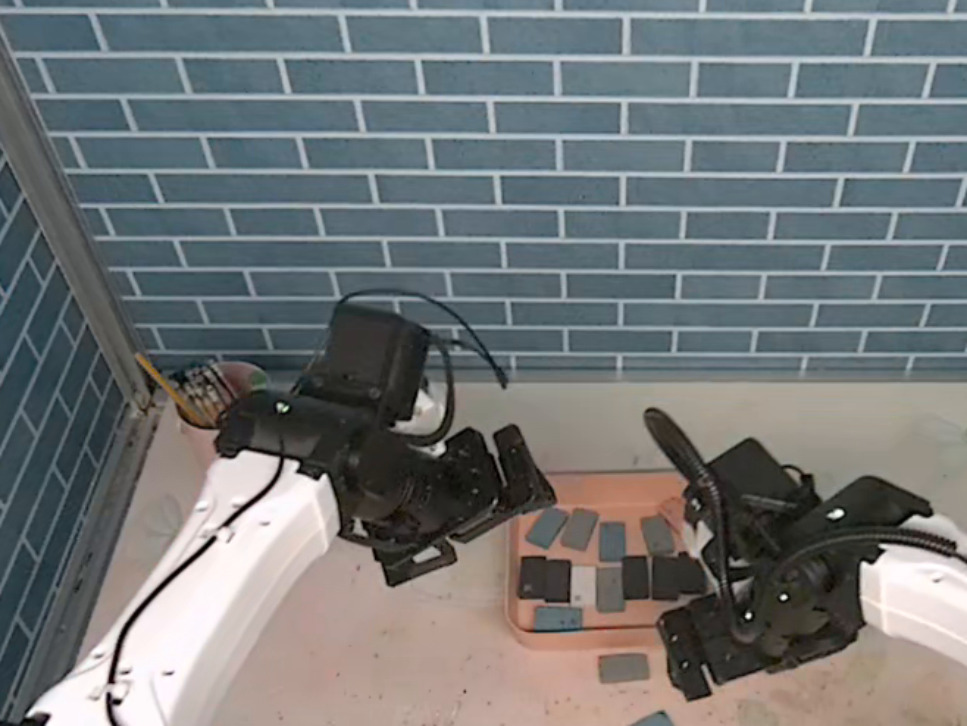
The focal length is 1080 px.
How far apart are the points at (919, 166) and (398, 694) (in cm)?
70.9
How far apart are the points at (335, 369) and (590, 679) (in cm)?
44.4
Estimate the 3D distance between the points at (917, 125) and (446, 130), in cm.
44.8
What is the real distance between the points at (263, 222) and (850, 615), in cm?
76.9
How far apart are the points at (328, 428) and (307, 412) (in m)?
0.02
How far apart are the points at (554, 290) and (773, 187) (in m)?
0.26
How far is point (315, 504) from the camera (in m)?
0.57
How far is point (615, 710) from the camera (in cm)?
97.5
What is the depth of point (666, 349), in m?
1.24
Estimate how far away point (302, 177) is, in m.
1.07
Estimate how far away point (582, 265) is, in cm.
115.3
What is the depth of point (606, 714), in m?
0.97
